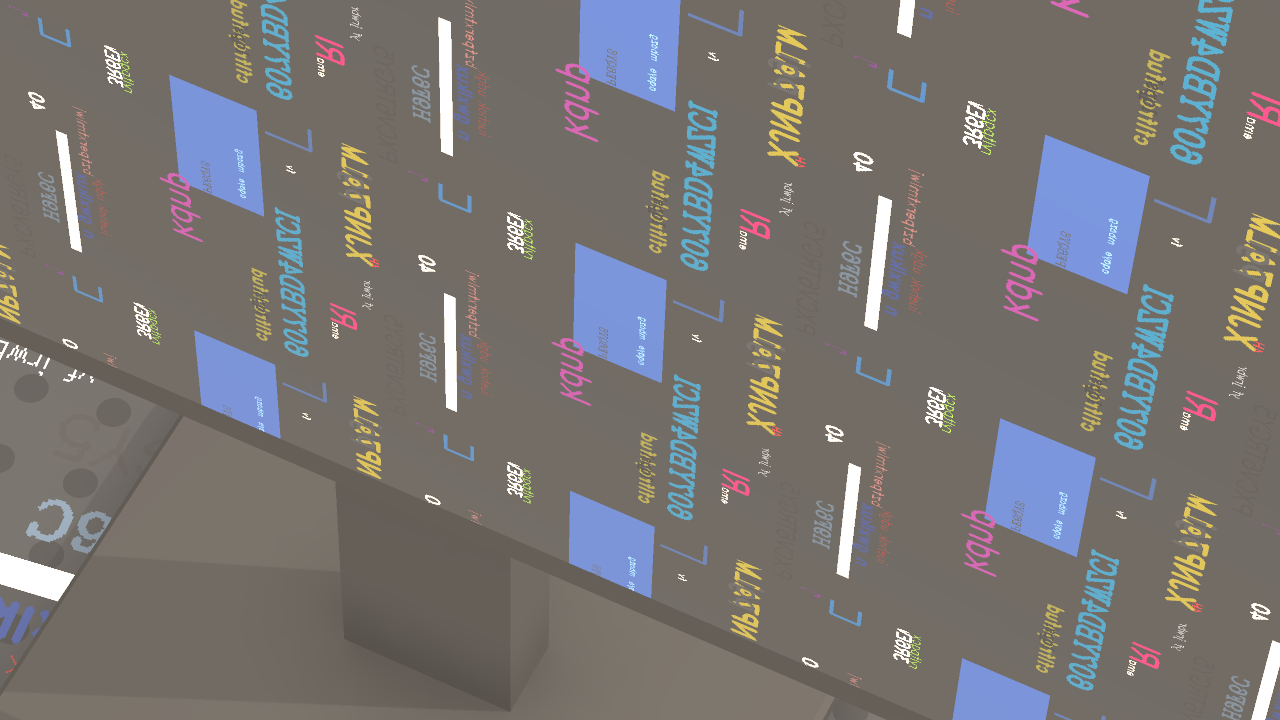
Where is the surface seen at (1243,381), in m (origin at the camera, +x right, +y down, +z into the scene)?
(0.137, 0.005, 1.066)

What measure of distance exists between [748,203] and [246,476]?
0.36 m

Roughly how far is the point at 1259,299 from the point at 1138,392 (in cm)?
5.7

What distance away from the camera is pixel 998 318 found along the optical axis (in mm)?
1091

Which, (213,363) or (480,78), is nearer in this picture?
(480,78)

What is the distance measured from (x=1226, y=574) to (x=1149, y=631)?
4.1cm

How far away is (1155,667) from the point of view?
3.862 feet

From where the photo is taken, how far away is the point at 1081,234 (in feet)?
3.45

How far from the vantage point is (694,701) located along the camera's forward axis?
138.2cm

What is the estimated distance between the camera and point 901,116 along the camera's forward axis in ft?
3.44

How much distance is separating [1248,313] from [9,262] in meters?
0.39

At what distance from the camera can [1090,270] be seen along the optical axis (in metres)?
1.06

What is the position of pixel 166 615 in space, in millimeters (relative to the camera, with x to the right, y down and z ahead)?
(-140, 76, 1394)

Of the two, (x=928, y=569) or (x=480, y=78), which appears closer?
(x=480, y=78)

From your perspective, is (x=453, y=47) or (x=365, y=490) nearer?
(x=453, y=47)

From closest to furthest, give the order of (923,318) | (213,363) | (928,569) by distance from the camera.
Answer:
(923,318) < (928,569) < (213,363)

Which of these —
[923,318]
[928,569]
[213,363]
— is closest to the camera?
[923,318]

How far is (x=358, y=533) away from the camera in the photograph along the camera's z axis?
1336 millimetres

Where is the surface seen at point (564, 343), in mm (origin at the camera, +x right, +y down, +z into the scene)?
(-19, -4, 1187)

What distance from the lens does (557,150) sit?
1121 millimetres

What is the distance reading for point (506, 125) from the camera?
112.3 centimetres

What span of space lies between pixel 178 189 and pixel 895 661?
0.22 meters
